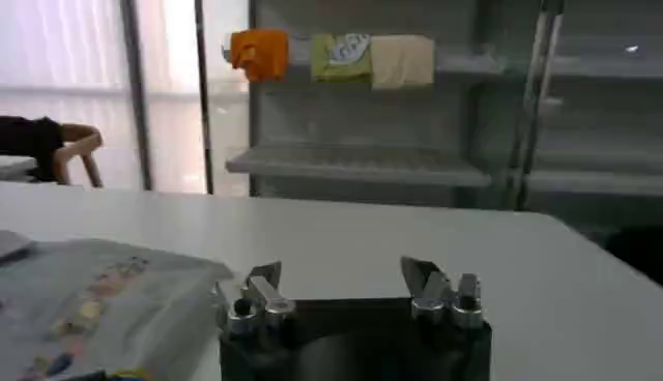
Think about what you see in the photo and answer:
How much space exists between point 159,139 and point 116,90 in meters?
0.29

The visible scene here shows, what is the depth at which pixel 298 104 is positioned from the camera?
1356 millimetres

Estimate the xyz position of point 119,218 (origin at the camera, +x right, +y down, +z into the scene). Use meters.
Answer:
(-0.349, 0.035, 0.550)

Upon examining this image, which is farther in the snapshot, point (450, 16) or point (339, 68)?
point (450, 16)

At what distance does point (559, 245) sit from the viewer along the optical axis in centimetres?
42.4

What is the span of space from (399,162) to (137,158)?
1297 mm

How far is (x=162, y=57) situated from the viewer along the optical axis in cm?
153.4

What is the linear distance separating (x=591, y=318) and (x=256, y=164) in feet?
3.42

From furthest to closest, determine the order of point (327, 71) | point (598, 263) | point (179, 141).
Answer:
point (179, 141)
point (327, 71)
point (598, 263)

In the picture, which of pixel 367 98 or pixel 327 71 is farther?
pixel 367 98

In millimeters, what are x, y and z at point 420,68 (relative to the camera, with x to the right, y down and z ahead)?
(258, -391, 1044)

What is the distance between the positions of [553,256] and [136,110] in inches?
68.16

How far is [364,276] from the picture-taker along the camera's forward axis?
372 millimetres

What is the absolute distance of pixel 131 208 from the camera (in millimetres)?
597

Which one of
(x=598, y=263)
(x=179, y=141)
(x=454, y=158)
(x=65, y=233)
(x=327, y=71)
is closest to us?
(x=598, y=263)

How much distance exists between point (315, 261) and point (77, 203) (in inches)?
20.20

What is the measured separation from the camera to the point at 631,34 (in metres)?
1.00

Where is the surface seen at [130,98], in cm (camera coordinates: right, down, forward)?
(-94.3, -45.1, 156.2)

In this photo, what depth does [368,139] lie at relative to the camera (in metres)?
1.38

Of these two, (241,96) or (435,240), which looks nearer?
(435,240)

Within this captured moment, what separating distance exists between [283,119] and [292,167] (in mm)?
296

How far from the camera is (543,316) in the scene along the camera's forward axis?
30.2cm

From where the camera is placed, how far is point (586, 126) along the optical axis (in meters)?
1.22
